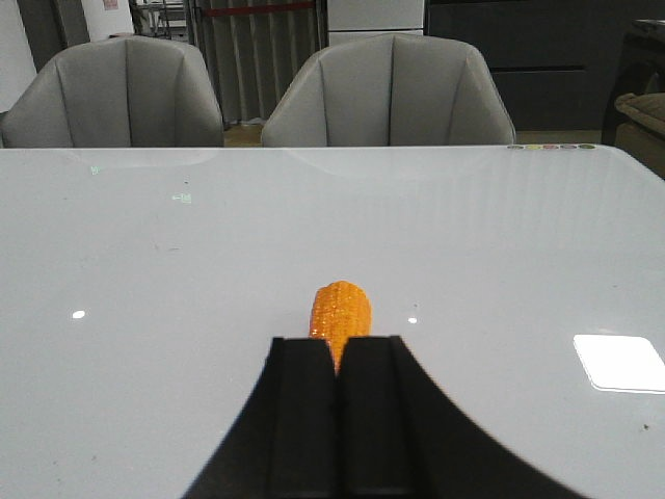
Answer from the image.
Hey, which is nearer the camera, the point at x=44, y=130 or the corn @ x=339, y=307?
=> The corn @ x=339, y=307, by the look of it.
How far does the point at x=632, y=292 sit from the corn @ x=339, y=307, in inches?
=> Roughly 10.8 inches in a straight line.
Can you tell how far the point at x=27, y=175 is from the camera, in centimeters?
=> Close to 82.8 centimeters.
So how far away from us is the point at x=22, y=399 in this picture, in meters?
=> 0.366 meters.
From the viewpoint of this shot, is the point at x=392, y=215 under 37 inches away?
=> yes
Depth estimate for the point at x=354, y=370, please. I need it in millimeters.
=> I'd estimate 104 millimeters.
